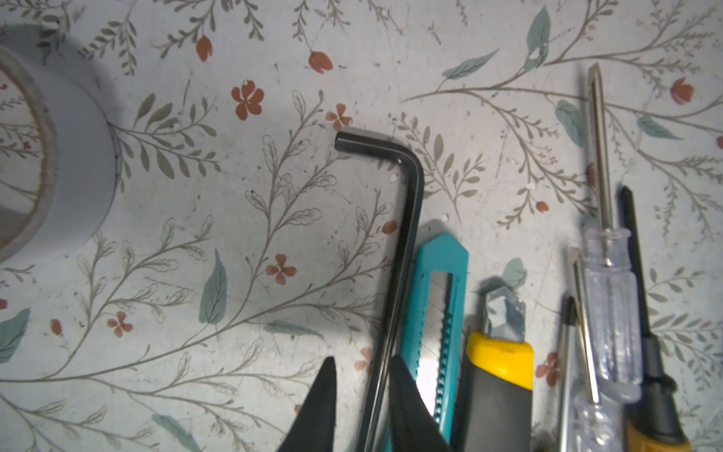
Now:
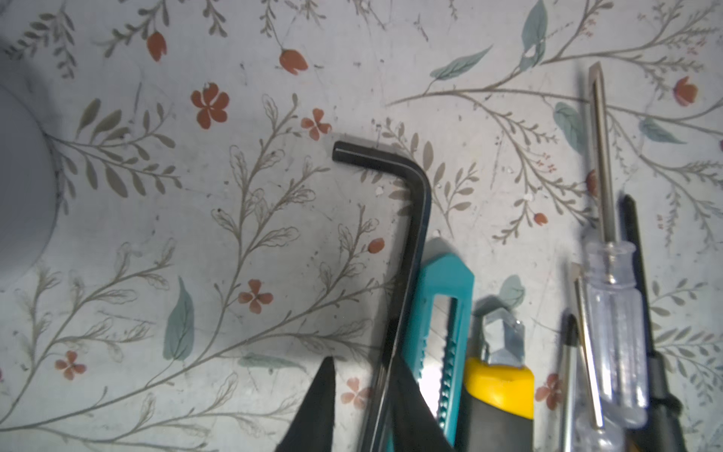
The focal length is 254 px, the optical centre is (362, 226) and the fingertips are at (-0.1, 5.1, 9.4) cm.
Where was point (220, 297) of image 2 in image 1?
[250, 269]
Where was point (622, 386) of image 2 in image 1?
[618, 364]
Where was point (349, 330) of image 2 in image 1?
[363, 303]
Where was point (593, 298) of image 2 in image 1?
[591, 280]
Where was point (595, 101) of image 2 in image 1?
[594, 99]
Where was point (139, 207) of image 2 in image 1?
[183, 187]
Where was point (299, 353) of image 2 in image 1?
[317, 322]
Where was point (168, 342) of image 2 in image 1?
[203, 307]
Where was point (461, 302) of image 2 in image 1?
[456, 277]
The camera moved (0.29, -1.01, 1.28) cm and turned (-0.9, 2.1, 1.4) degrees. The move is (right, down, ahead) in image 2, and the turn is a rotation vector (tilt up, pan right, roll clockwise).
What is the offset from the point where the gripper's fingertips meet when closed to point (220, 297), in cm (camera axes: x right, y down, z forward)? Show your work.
In image 1: (250, 269)
Lens distortion: small
Corrected for the turn = (250, 269) rotated by (0.9, -2.1, -1.4) degrees = (240, 268)
Shift in y = 268 - 297 = -29 px
Pixels from centre = 268 - 226 = 42 px
Depth = (focal length * move down - pixels from centre * move ahead) / shift = (254 * (-1.01) - 42 * 1.28) / (-29) = (-256.54 - 53.76) / (-29) = -310.3 / (-29) = 10.7 cm
Right of the camera ≈ -6.0 cm
Down from the camera ≈ 2.8 cm
Offset = (right, down, depth) - fingertips = (-6.0, 2.8, 10.7) - (-0.1, 5.1, 9.4) = (-5.9, -2.3, 1.3) cm
Would closing now pinch that exact spot? no
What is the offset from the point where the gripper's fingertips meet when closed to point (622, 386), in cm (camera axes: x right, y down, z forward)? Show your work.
In image 1: (618, 364)
Lens distortion: small
Corrected for the turn = (618, 364) rotated by (0.9, -2.1, -1.4) degrees = (601, 348)
Shift in y = 348 - 386 = -38 px
Pixels from centre = 348 - 226 = 122 px
Depth = (focal length * move down - pixels from centre * move ahead) / shift = (254 * (-1.01) - 122 * 1.28) / (-38) = (-256.54 - 156.16) / (-38) = -412.7 / (-38) = 10.9 cm
Right of the camera ≈ 11.2 cm
Down from the camera ≈ 6.5 cm
Offset = (right, down, depth) - fingertips = (11.2, 6.5, 10.9) - (-0.1, 5.1, 9.4) = (11.3, 1.4, 1.5) cm
Would closing now pinch that exact spot? no
